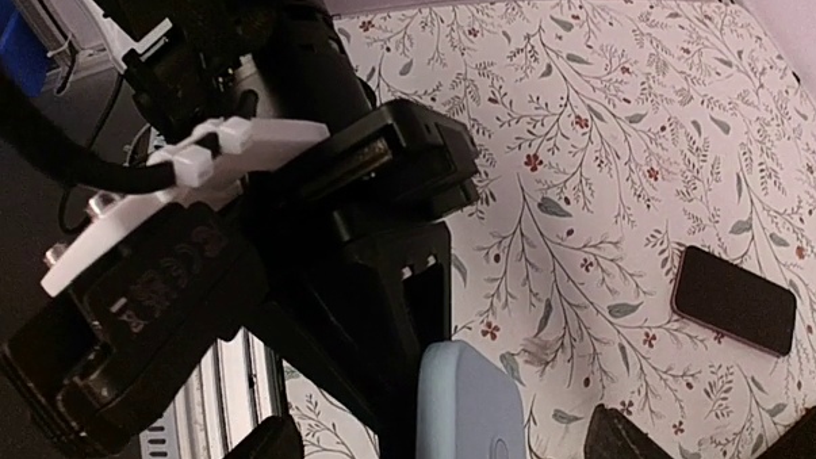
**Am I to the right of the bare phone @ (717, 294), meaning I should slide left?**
No.

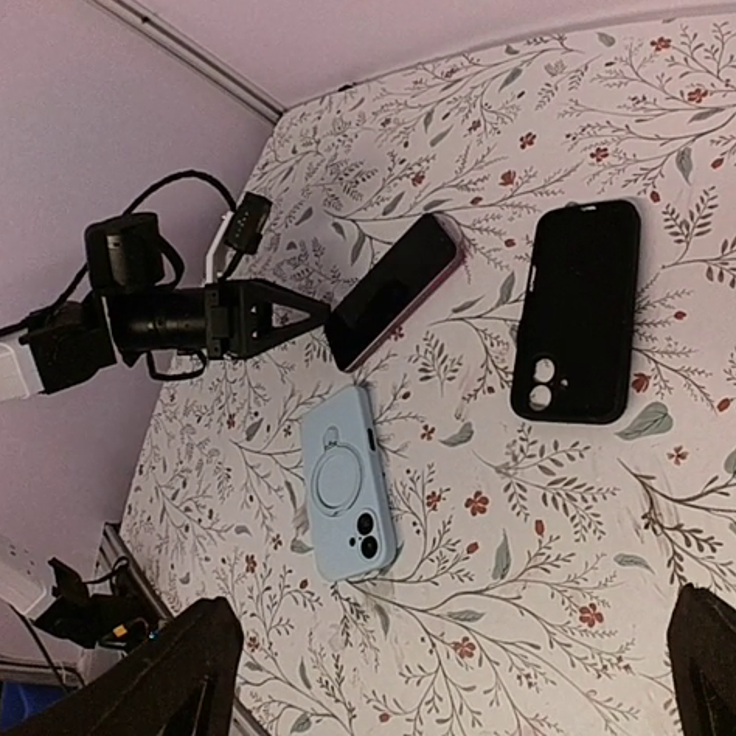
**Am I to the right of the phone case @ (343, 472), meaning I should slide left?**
Yes.

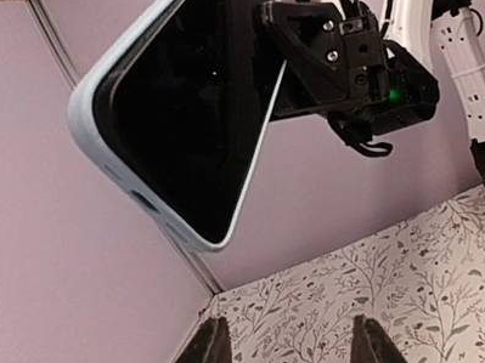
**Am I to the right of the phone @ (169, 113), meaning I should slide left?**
Yes.

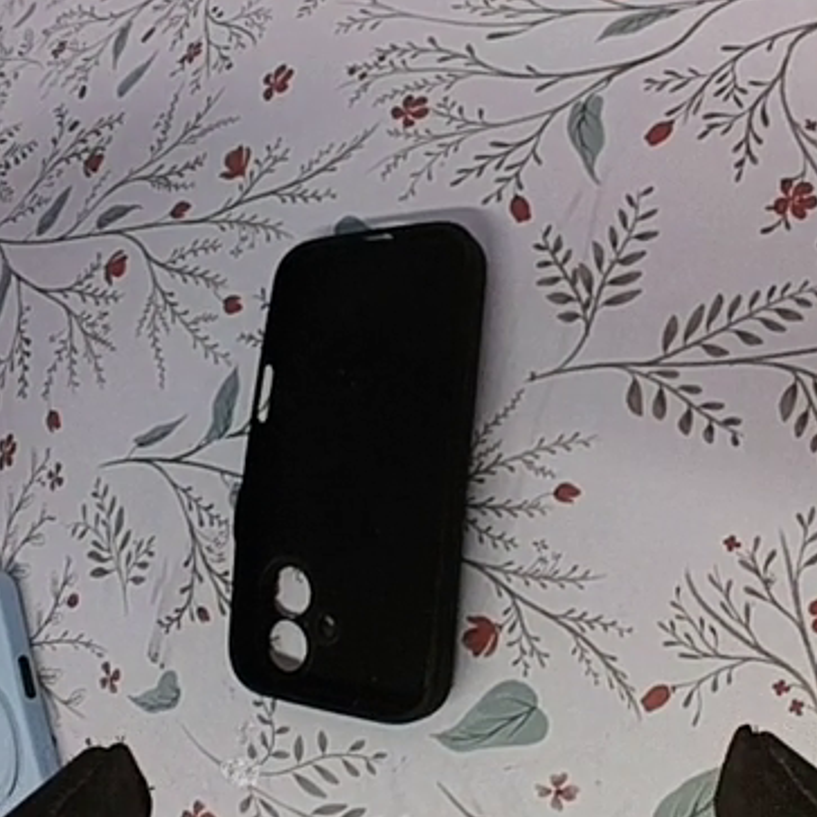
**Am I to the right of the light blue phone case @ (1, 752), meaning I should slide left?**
Yes.

